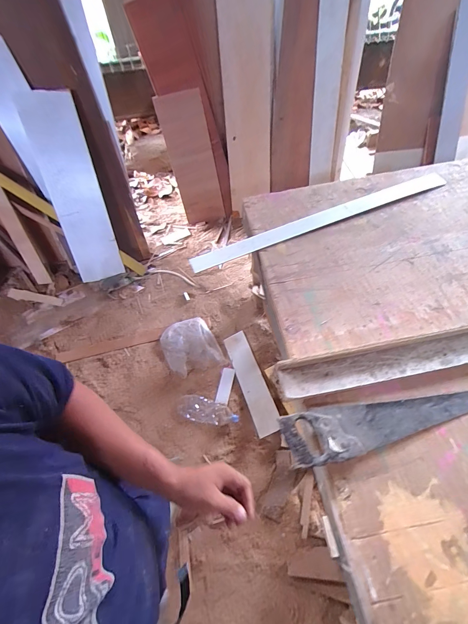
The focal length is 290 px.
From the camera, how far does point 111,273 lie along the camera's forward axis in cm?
213.3

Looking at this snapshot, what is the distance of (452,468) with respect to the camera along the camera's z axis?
2.097 feet

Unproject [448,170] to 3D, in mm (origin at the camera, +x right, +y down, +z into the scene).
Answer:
(904, -599, 1209)

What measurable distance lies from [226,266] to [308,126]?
1140mm

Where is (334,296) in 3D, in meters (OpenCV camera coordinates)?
(0.313, -0.047, 0.891)

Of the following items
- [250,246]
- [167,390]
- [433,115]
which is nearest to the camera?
[250,246]

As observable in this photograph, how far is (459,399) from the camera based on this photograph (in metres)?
0.710

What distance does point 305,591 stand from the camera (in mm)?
1119

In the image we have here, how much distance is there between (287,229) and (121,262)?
1.481 metres

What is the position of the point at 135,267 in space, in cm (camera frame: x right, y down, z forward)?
(-72.9, -33.3, 212.2)

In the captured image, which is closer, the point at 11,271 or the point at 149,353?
the point at 149,353

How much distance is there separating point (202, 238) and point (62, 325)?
45.59 inches

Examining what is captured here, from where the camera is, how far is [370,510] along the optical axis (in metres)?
0.602

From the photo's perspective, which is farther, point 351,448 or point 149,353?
point 149,353

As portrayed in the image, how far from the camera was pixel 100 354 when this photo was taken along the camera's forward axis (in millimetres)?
1762

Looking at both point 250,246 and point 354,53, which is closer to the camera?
point 250,246

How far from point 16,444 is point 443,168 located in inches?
63.68

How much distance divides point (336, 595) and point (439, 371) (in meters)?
0.997

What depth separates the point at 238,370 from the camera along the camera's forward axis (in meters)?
1.604

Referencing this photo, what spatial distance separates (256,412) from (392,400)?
2.839 ft

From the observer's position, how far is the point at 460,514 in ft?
1.951

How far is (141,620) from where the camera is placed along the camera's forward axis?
13.32 inches

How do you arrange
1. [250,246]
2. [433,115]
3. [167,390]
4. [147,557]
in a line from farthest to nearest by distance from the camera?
[433,115], [167,390], [250,246], [147,557]
